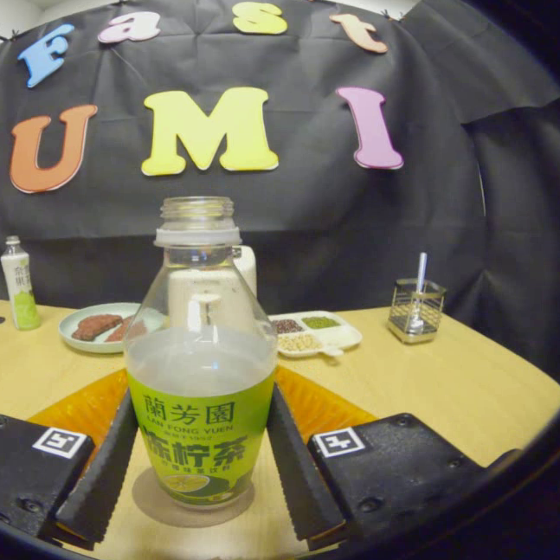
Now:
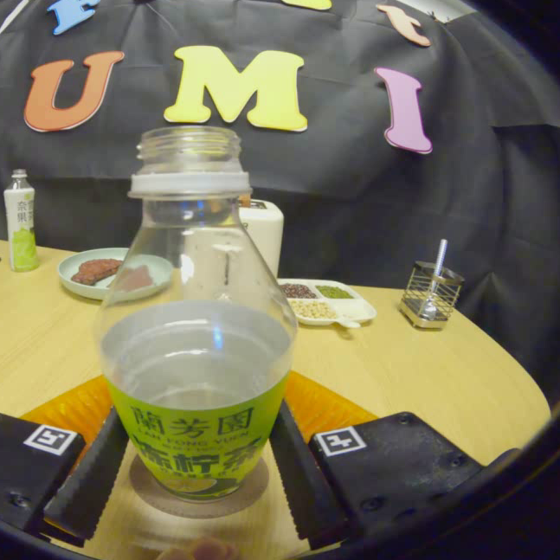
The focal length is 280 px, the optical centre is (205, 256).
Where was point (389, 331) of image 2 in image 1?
[377, 352]
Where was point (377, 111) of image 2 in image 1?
[344, 133]
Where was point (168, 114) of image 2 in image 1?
[145, 168]
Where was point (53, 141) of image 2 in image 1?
[41, 202]
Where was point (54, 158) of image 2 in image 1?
[45, 220]
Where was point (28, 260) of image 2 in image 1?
[30, 320]
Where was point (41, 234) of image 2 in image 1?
[41, 295]
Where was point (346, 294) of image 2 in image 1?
[332, 322]
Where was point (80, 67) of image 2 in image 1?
[58, 124]
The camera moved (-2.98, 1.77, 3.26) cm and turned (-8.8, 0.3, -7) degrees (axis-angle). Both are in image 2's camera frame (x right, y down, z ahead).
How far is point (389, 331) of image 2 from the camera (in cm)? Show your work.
Same point in image 1: (377, 352)
Lens distortion: too large to triangulate
Estimated depth: about 33.2 cm
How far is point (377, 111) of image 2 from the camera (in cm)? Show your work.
Same point in image 1: (344, 133)
Lens distortion: too large to triangulate
Estimated depth: about 49.8 cm
